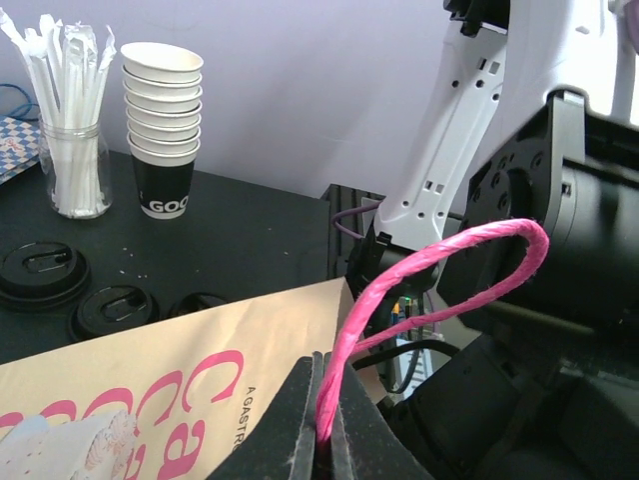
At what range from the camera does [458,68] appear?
30.9 centimetres

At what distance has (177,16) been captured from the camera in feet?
1.884

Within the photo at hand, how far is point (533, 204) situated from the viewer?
0.393 feet

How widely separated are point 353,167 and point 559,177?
618 millimetres

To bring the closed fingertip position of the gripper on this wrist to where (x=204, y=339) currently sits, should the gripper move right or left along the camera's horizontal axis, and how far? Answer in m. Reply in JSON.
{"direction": "left", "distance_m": 0.056}

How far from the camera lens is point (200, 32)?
58.7 cm

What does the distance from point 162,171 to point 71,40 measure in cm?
16.2

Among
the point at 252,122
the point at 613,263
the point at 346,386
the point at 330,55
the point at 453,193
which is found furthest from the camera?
the point at 252,122

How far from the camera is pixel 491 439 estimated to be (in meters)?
0.134

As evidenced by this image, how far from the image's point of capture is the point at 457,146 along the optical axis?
33.6 cm

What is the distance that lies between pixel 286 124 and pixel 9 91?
460mm

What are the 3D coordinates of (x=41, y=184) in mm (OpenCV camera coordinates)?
(-388, -80, 537)

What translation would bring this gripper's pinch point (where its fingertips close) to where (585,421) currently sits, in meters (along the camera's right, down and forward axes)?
(0.067, 0.013, 0.003)

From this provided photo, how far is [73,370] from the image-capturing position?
211 millimetres

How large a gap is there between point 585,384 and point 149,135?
484 mm

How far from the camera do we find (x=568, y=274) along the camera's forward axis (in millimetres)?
118

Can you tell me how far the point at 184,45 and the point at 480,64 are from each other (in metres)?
0.475

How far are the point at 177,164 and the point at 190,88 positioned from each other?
0.097m

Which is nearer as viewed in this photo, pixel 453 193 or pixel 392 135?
pixel 453 193

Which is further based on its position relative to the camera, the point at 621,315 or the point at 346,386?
the point at 621,315

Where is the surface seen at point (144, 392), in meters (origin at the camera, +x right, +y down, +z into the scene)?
(-0.085, 0.072, 0.188)

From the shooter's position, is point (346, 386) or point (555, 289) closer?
point (346, 386)

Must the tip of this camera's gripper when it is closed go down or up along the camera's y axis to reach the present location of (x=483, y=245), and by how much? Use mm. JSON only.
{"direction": "up", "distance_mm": 32}

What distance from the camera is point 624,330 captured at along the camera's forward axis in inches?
5.07

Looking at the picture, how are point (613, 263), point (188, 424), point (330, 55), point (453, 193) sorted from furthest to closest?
point (330, 55) → point (453, 193) → point (188, 424) → point (613, 263)

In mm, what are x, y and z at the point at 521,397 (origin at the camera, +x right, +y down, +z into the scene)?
(66, 51, 128)

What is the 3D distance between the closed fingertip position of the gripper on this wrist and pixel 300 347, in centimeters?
6.8
